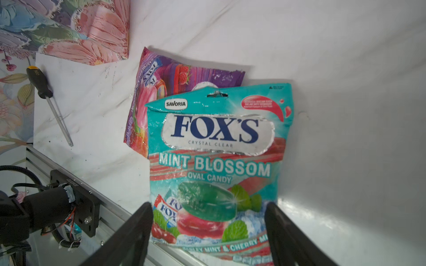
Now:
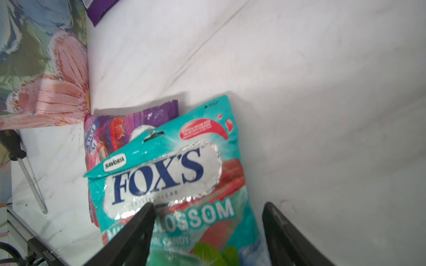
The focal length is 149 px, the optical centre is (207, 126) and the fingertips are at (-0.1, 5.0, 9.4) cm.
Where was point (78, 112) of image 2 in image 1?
[120, 46]
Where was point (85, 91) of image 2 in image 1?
[126, 29]
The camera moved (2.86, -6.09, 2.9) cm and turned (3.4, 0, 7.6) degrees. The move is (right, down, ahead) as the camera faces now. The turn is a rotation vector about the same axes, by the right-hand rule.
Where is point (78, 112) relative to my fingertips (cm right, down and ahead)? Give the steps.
In image 1: (120, 46)
Lens distortion: small, but non-square pixels can throw off triangulation
Estimated depth: about 19.4 cm
Right of the camera: about -16.7 cm
Down from the camera: about -1.7 cm
From the fingertips = (right, down, depth) - fingertips = (-16.7, -1.7, 19.4) - (-0.1, 5.0, 9.4) = (-16.6, -6.7, 10.0) cm
Between the fingers? no
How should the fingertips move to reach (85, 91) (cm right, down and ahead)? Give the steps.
In image 1: (126, 29)
Lens distortion: small, but non-square pixels can throw off triangulation
Estimated depth: about 20.0 cm
Right of the camera: about -16.4 cm
Down from the camera: about -4.3 cm
From the fingertips = (right, down, depth) - fingertips = (-16.4, -4.3, 20.0) - (-0.1, 5.0, 9.4) = (-16.3, -9.3, 10.6) cm
Between the fingers? no
